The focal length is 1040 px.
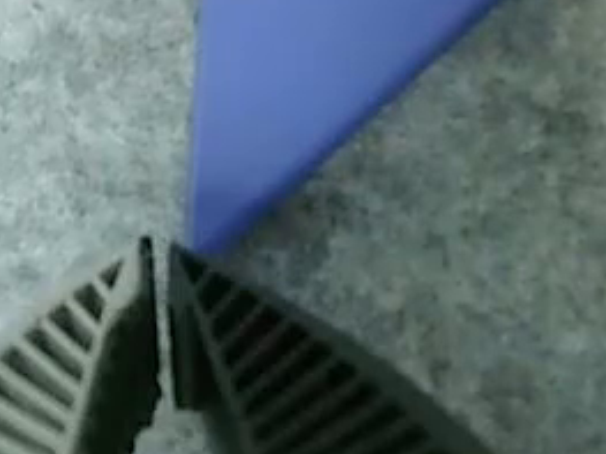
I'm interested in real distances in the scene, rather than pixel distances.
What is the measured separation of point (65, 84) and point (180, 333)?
50 millimetres

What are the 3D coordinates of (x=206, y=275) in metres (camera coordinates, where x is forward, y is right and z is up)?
(0.118, -0.011, -0.005)

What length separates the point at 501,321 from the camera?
0.140m

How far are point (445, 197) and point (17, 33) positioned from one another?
67mm

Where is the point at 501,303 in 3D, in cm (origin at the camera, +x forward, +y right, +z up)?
(14.0, 2.6, -1.0)

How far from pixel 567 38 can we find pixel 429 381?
51 mm

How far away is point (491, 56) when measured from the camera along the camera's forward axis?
0.473 feet

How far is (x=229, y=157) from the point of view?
0.137 m

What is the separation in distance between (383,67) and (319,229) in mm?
24

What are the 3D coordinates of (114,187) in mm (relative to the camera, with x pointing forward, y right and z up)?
(147, -27, 6)

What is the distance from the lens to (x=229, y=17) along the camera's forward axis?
0.139 m

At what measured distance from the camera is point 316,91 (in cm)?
13.7

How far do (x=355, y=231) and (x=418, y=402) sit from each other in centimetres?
4.9

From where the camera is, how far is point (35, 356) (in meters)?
0.104

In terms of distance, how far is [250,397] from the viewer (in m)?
0.100

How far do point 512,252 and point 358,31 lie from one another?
0.118 feet

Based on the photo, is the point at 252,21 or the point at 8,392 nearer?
the point at 8,392

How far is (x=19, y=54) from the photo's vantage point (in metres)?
0.151

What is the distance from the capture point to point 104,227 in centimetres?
14.7
